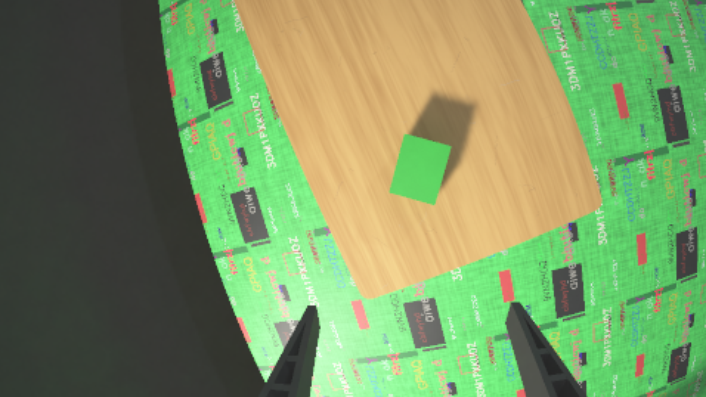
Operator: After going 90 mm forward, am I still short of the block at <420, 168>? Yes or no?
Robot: Yes.
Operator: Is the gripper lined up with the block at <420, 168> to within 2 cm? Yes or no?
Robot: No.
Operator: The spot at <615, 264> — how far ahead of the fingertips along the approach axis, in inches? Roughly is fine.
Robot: 7 in.
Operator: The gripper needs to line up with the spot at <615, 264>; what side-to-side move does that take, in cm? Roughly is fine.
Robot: Right: 25 cm.
